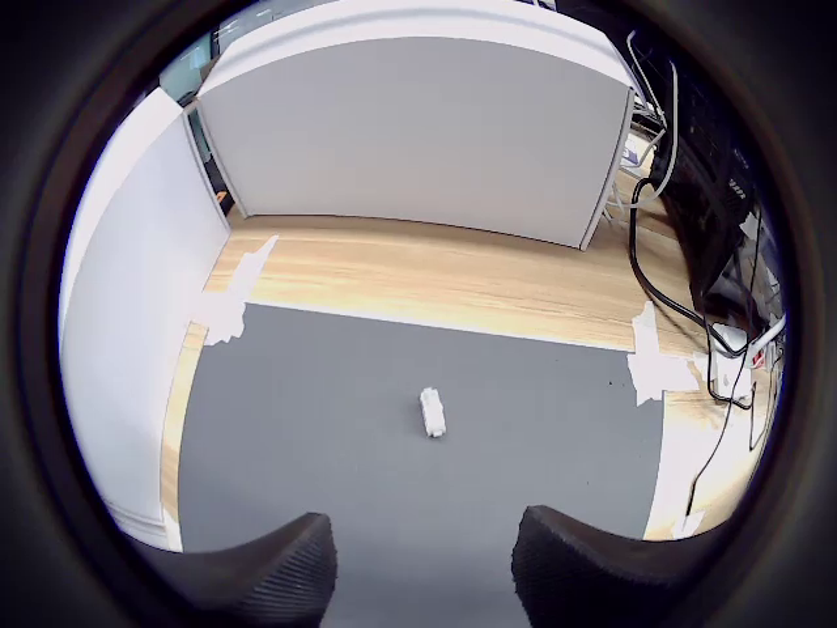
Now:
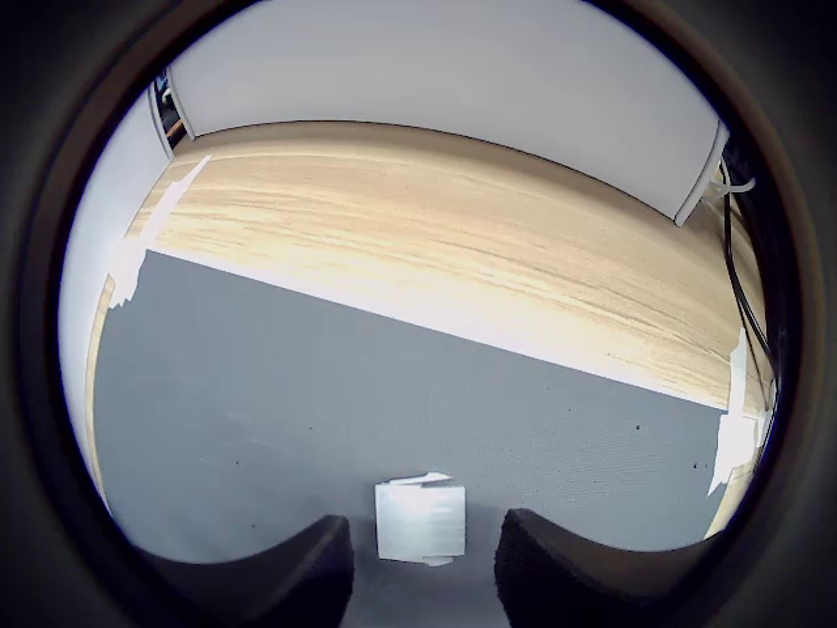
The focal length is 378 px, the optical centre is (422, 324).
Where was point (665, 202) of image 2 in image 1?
[570, 237]
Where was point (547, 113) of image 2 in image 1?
[493, 207]
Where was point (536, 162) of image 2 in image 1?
[490, 234]
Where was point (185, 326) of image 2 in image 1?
[306, 346]
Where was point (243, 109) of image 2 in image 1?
[297, 201]
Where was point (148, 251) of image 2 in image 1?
[247, 303]
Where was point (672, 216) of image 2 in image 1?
[577, 245]
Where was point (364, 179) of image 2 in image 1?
[399, 258]
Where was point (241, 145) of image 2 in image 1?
[302, 230]
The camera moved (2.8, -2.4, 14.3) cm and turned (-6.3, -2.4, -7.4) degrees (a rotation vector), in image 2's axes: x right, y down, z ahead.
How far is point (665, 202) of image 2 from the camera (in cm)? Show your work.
Same point in image 1: (570, 237)
Lens distortion: too large to triangulate
Depth by eye: about 12.7 cm
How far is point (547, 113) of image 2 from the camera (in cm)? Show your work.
Same point in image 1: (493, 207)
Lens distortion: too large to triangulate
Depth by eye: about 11.9 cm
